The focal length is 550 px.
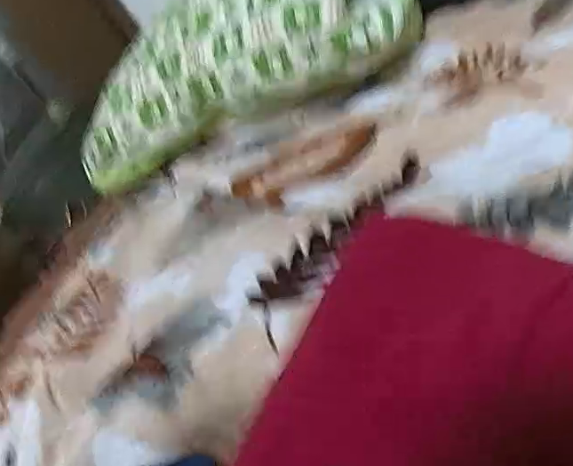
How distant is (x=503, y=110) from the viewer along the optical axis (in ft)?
1.254

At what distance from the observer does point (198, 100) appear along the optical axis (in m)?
0.626

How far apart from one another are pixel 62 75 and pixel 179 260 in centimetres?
84.1

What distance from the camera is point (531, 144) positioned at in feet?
1.144

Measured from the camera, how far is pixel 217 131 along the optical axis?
0.685 m

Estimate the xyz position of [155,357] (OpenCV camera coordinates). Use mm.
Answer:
(-110, 95, 433)

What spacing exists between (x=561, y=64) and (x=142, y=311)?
1.404 feet

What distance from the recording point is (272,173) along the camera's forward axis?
51.6cm

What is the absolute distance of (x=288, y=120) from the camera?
621mm

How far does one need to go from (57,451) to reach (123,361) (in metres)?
0.101

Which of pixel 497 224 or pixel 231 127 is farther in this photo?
pixel 231 127

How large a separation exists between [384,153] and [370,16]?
16.2 centimetres

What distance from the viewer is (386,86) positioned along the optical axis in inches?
22.19

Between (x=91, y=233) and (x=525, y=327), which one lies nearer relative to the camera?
(x=525, y=327)

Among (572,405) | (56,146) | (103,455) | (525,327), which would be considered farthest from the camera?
(56,146)

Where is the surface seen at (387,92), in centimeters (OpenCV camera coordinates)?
(9.8, -14.8, 55.4)

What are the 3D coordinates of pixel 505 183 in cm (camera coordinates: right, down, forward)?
(13.9, -3.5, 33.5)

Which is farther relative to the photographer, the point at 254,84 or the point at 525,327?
the point at 254,84

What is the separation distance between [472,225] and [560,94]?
12.9 centimetres

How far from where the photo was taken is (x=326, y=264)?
0.386 metres

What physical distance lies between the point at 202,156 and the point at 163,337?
11.44 inches

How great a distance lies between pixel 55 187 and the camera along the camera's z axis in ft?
3.841

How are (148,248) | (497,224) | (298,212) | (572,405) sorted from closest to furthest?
(572,405)
(497,224)
(298,212)
(148,248)
